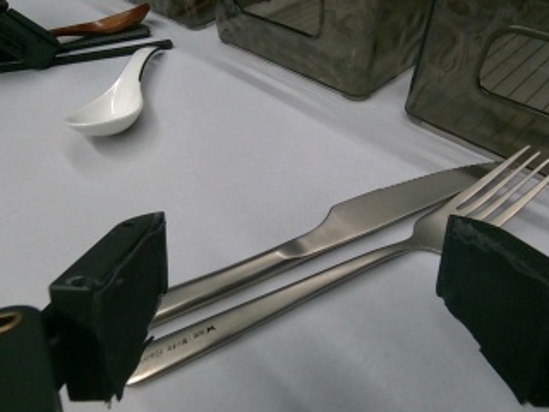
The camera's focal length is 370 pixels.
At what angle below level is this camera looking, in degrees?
48
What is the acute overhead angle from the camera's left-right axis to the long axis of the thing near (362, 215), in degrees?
25
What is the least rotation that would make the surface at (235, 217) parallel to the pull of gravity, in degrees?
90
